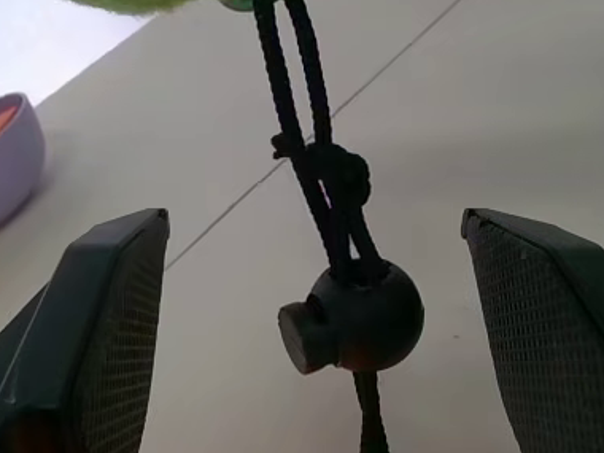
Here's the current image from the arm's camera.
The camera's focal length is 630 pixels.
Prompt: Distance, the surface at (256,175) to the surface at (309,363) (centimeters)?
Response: 22.6 centimetres.

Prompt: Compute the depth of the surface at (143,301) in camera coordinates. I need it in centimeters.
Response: 9.0 centimetres.

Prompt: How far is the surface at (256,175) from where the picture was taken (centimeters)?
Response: 32.3 centimetres.

